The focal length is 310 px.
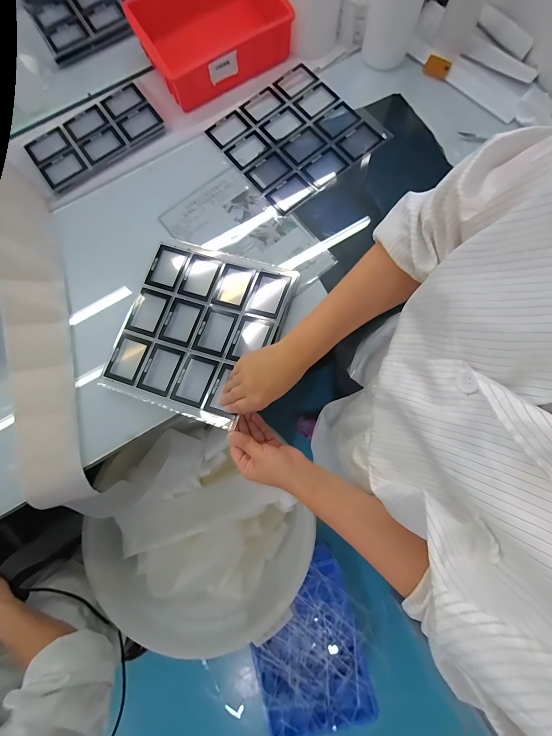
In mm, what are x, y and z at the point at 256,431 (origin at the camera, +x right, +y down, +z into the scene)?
(-30, 98, 475)

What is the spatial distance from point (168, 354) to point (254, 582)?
2.136 feet

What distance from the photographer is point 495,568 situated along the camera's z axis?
20.1cm

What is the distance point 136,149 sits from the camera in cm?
65.4

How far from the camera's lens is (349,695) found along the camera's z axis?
99.4 centimetres

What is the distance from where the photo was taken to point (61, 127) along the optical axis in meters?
0.666

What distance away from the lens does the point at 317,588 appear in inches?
40.46

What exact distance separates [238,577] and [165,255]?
2.678ft

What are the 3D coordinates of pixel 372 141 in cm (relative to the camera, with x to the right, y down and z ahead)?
(20.2, -47.5, 64.5)

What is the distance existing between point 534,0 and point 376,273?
0.739 metres

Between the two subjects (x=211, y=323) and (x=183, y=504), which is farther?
(x=183, y=504)

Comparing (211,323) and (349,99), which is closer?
(211,323)

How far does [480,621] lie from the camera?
0.171 meters

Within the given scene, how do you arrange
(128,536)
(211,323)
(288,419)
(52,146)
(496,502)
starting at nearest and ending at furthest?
(496,502) < (211,323) < (52,146) < (128,536) < (288,419)

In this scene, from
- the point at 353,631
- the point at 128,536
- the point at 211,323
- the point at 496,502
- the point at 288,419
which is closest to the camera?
the point at 496,502

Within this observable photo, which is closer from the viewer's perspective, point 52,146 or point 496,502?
point 496,502

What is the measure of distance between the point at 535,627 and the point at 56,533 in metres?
1.007

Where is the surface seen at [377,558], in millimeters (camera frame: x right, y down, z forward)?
(119, 224, 362)

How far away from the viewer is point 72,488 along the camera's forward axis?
1.804 ft

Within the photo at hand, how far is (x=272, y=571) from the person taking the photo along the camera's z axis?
30.83 inches

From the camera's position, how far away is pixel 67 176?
2.100 ft

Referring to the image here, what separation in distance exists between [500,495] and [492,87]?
2.785 ft

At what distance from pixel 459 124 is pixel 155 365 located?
0.777m
